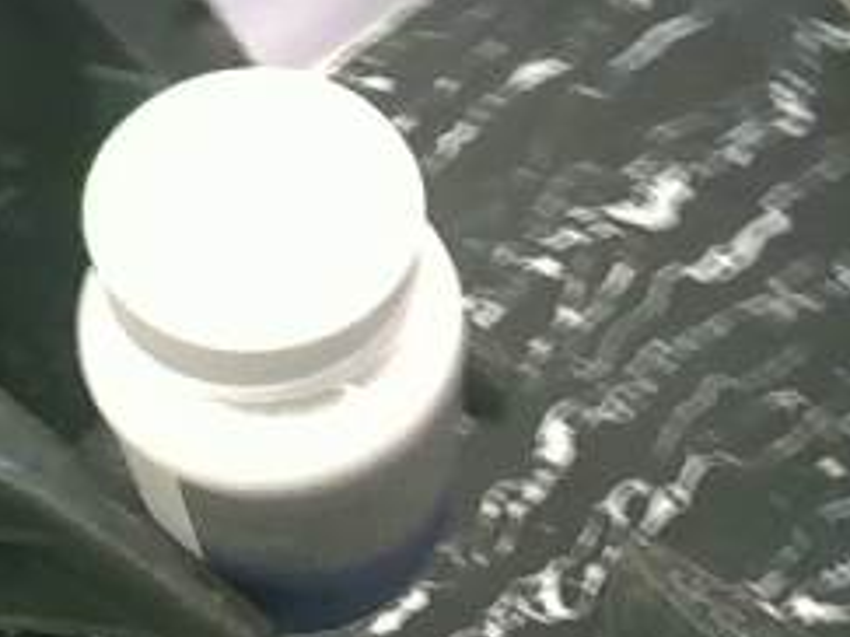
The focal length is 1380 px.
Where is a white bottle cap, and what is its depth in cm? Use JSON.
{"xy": [253, 218], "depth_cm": 15.8}
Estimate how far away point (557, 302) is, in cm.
68.3
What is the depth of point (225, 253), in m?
0.16
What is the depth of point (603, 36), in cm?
76.3
